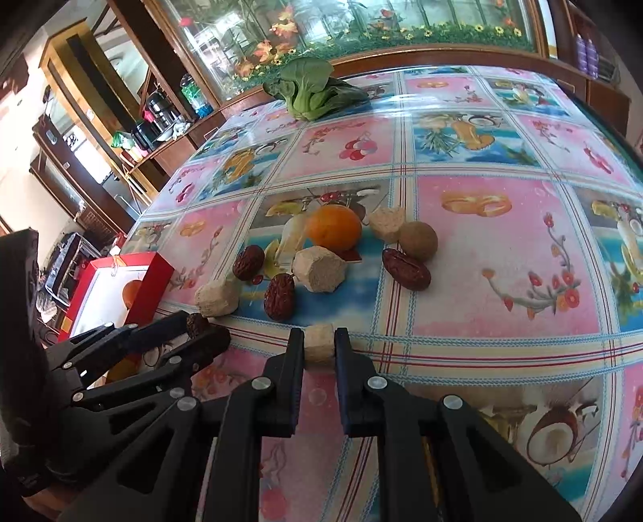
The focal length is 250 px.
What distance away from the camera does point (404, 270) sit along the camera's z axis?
0.126 m

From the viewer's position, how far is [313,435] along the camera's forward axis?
0.345 ft

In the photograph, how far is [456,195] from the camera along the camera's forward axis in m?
0.154

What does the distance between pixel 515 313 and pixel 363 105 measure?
1.129ft

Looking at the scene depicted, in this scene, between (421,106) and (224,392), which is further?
(421,106)

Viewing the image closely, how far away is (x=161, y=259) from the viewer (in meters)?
0.221

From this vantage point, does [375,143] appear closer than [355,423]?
No

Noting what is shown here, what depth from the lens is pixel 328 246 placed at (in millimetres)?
148

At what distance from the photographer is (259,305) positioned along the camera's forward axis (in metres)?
0.166

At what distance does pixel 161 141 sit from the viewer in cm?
124.7

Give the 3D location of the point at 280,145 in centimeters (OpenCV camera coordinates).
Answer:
(-5.3, -17.8, 31.4)

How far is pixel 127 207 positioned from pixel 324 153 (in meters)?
4.063

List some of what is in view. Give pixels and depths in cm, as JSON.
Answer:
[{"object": "pale banana chunk", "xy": [319, 344], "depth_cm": 11.2}]

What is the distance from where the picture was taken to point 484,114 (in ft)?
0.672

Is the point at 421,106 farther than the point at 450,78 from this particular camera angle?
No

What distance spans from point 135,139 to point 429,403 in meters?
1.971

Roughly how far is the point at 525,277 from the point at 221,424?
0.162m

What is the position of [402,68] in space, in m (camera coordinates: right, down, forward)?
(0.168, -0.404, 0.348)
